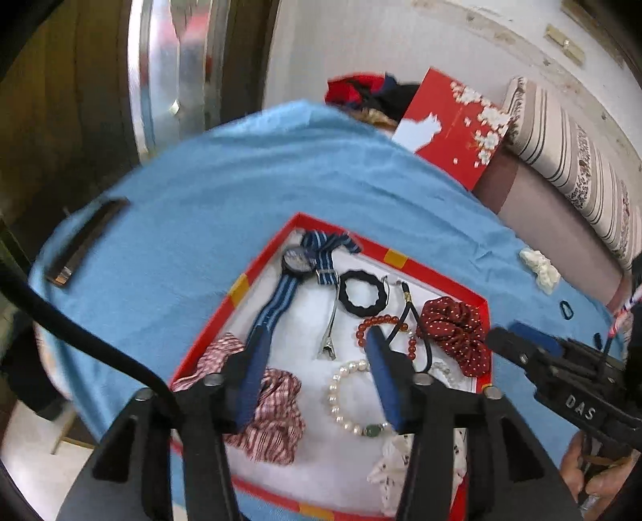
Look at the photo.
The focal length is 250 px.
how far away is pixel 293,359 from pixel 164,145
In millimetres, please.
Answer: Approx. 796 millimetres
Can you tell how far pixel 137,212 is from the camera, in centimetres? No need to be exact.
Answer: Approx. 26 centimetres
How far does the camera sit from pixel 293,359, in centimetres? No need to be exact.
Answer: Approx. 20 centimetres
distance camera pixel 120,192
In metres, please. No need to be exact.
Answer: Approx. 0.28 metres
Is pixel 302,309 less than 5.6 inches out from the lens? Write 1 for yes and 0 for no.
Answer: 0
